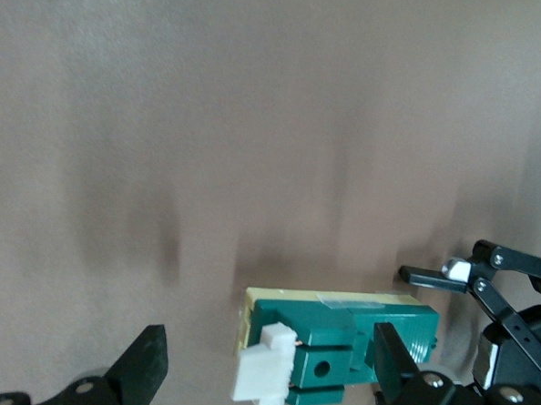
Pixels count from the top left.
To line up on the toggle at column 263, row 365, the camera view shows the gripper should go down.
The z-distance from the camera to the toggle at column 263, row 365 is 0.16 m.
